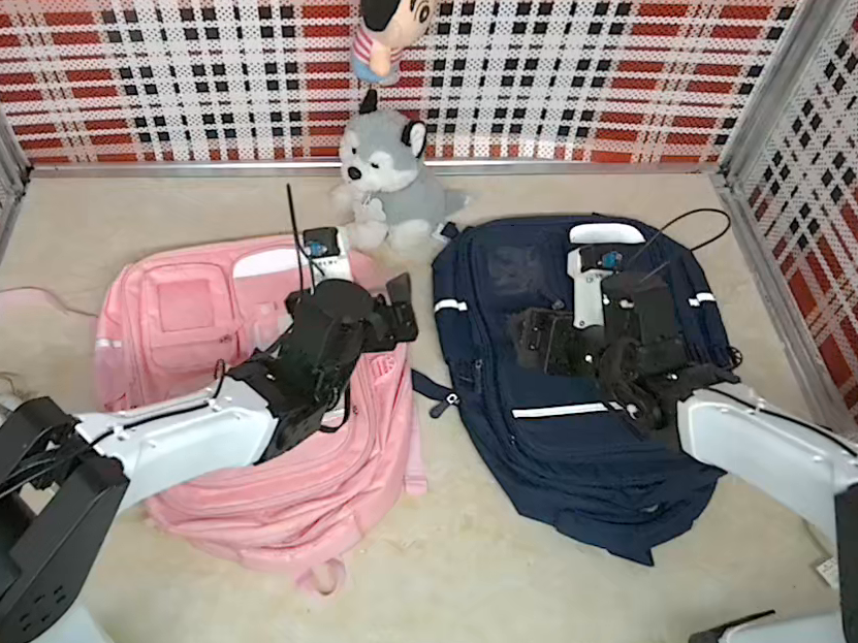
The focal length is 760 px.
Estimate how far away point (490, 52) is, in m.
1.135
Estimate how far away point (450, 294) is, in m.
1.042
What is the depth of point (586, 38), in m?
1.112
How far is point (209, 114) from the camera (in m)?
1.220
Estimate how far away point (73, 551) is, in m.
0.455
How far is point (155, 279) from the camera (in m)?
1.001
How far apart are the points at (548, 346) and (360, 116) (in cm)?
40.4
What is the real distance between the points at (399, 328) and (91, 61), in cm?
64.8
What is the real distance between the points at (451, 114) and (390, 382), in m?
0.496
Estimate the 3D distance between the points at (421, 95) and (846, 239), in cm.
62.8
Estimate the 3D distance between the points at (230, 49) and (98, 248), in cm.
35.5
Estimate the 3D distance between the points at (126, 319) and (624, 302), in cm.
60.1
